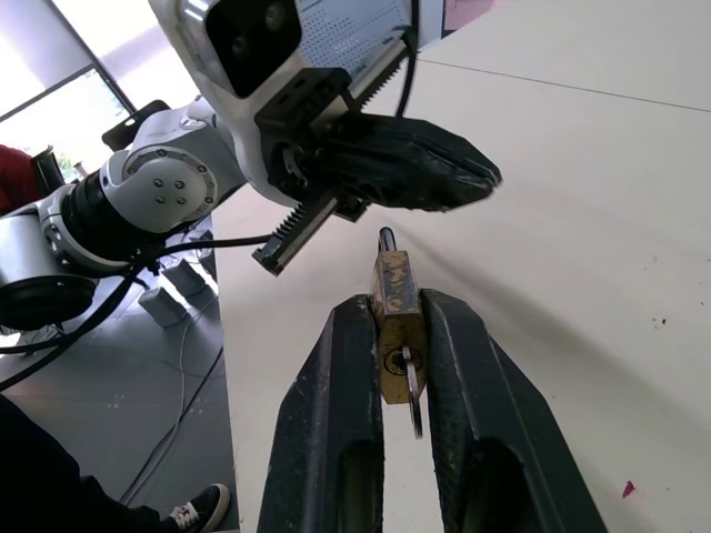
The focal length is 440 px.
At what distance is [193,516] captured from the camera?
1.04 meters

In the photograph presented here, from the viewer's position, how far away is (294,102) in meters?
0.17

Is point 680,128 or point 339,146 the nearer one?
point 339,146

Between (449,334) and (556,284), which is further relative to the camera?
(556,284)

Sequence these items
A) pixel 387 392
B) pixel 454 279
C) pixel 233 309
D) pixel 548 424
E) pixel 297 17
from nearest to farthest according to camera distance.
pixel 548 424 → pixel 387 392 → pixel 297 17 → pixel 454 279 → pixel 233 309

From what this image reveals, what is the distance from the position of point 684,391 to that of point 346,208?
6.25 inches

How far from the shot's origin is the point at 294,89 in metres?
0.17

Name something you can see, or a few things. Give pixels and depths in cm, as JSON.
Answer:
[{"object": "brass padlock", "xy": [396, 325], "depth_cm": 8.5}]

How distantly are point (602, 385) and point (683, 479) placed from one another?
0.143 ft

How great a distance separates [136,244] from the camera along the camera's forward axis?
10.64 inches

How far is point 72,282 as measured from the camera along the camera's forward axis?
0.27 m

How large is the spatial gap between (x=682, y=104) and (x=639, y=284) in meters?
0.18

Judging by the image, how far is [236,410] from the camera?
11.22 inches

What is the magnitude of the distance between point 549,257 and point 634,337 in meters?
0.07

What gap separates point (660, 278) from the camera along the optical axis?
218 millimetres

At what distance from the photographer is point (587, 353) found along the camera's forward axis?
0.21m

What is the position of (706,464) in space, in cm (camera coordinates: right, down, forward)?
(12.9, 7.2, 15.6)

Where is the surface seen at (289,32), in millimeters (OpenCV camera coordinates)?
(-23, -88, 164)
